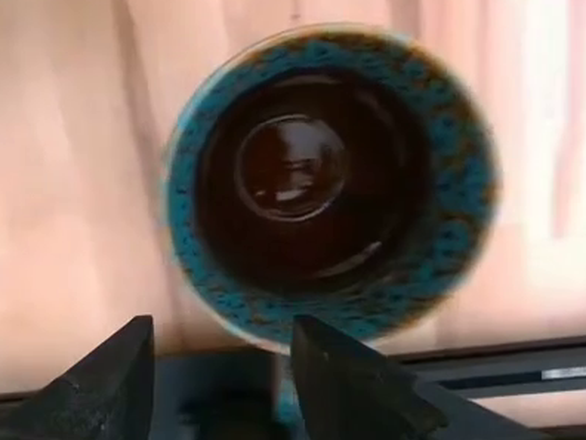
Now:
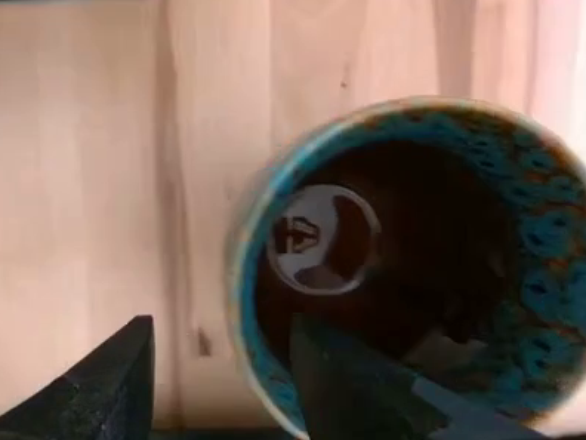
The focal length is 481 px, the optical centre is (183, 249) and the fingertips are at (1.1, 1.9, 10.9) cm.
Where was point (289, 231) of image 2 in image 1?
[257, 163]
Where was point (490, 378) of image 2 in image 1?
[411, 272]
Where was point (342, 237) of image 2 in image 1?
[308, 163]
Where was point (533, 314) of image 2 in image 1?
[444, 209]
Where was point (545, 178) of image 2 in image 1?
[425, 84]
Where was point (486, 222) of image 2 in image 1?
[407, 130]
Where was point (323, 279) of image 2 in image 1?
[300, 205]
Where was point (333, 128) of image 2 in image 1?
[224, 67]
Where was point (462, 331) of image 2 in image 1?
[399, 235]
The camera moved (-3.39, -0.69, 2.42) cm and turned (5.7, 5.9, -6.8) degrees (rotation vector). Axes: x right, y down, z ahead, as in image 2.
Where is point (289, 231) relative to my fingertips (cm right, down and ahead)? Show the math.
Match in image 1: (257, 163)
Lens distortion: small
Without the rotation = (257, 163) rotated by (-5.7, -5.9, 6.8) degrees = (213, 218)
Shift in x = 213 − 289 = -76 px
Pixels from centre = 213 − 183 = 30 px
Depth = (focal length × move right − pixels from centre × move ahead) ÷ shift = (481 × (-3.39) − 30 × 2.42) ÷ (-76) = (-1630.59 − 72.6) ÷ (-76) = -1703.19 ÷ (-76) = 22.4 cm
Right of the camera = (x − centre x) × depth ÷ focal length = (289 − 183) × 22.4 ÷ 481 = 4.9 cm
Down from the camera = (y − centre y) × depth ÷ focal length = (231 − 249) × 22.4 ÷ 481 = -0.8 cm
Offset = (right, down, depth) − fingertips = (4.9, -0.8, 22.4) − (1.1, 1.9, 10.9) = (3.8, -2.7, 11.5) cm
Between the fingers? no
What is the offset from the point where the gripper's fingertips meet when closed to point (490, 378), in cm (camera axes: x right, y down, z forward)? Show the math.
Match in image 1: (411, 272)
Lens distortion: small
Without the rotation = (411, 272) rotated by (-5.7, -5.9, 6.8) degrees = (348, 342)
Shift in x = 348 − 490 = -142 px
Pixels from centre = 348 − 183 = 165 px
Depth = (focal length × move right − pixels from centre × move ahead) ÷ shift = (481 × (-3.39) − 165 × 2.42) ÷ (-142) = (-1630.59 − 399.3) ÷ (-142) = -2029.89 ÷ (-142) = 14.3 cm
Right of the camera ≈ 9.3 cm
Down from the camera ≈ 3.9 cm
Offset = (right, down, depth) − fingertips = (9.3, 3.9, 14.3) − (1.1, 1.9, 10.9) = (8.2, 2.0, 3.4) cm
Between the fingers? no
